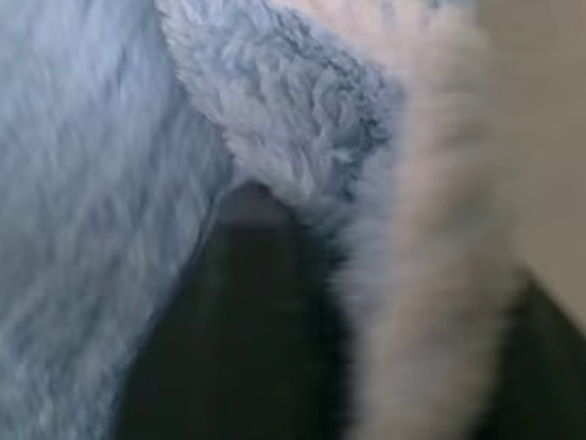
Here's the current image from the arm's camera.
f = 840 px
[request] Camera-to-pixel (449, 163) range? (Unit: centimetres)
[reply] 6.7
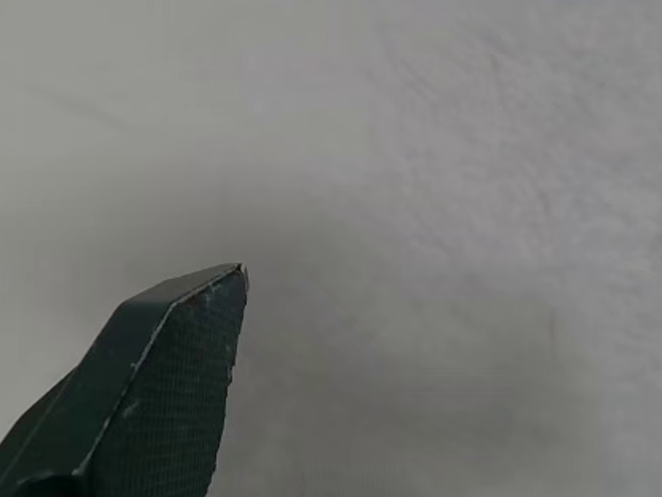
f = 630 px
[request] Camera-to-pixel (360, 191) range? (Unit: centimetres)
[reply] 18.9
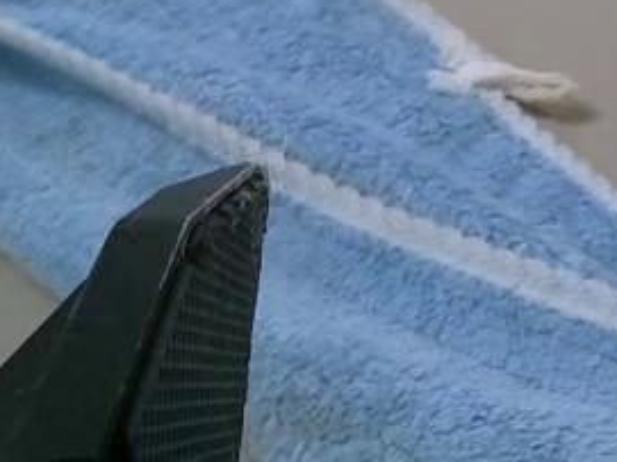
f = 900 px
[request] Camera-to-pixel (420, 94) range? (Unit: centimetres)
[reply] 25.1
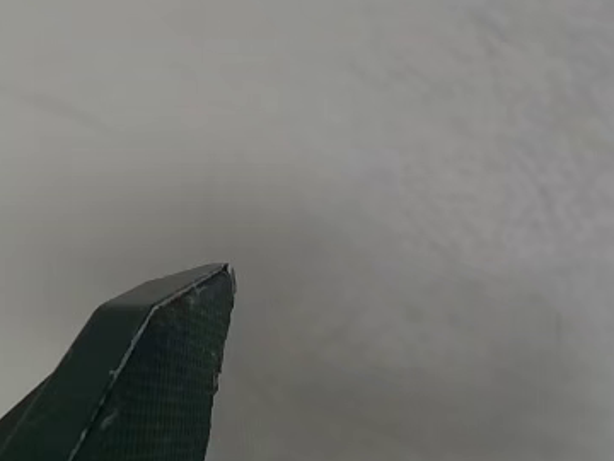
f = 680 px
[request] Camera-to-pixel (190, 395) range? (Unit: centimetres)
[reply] 8.7
